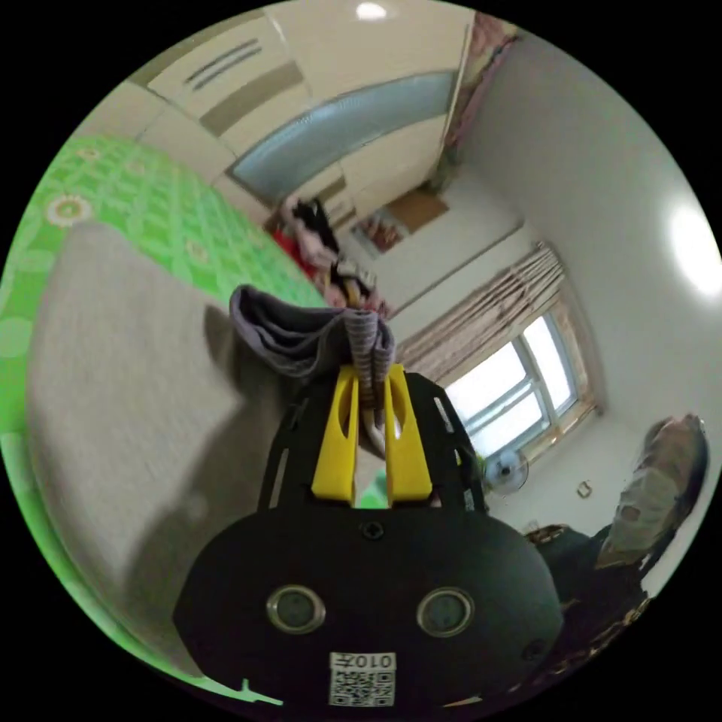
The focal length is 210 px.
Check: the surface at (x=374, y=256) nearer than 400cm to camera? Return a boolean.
True
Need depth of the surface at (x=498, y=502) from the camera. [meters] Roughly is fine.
2.67
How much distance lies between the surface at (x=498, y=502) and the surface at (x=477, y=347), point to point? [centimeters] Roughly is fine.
262
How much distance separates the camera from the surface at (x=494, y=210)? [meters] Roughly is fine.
2.16
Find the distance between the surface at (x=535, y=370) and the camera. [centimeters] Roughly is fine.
271
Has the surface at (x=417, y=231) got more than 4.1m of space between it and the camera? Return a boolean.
False
